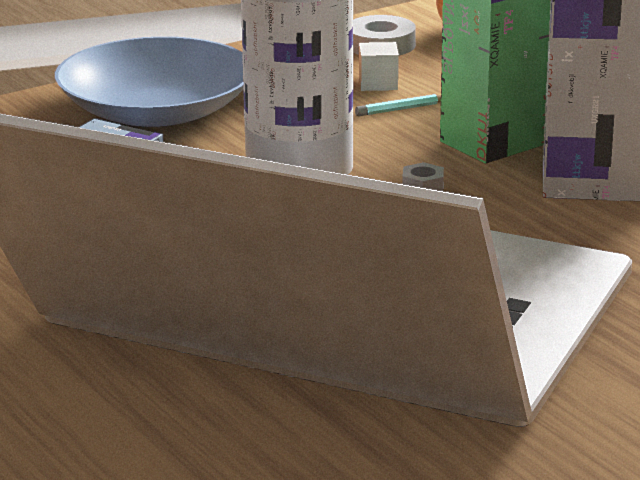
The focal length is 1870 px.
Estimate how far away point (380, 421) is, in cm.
117.6
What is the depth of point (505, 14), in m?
1.49
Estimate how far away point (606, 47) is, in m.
1.42
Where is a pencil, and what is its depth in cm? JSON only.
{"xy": [397, 105], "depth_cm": 163.7}
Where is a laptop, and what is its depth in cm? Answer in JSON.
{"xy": [296, 270], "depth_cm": 111.4}
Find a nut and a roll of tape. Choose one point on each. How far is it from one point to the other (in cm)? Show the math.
Nut: at (424, 176), depth: about 149.4 cm
Roll of tape: at (384, 32), depth: about 176.7 cm
Gap in the image plane: about 14.7 cm
Depth gap = 176.7 - 149.4 = 27.3 cm
Straight-line distance = sqrt(gap in the image plane^2 + depth gap^2) = sqrt(14.7^2 + 27.3^2) = 31.0 cm
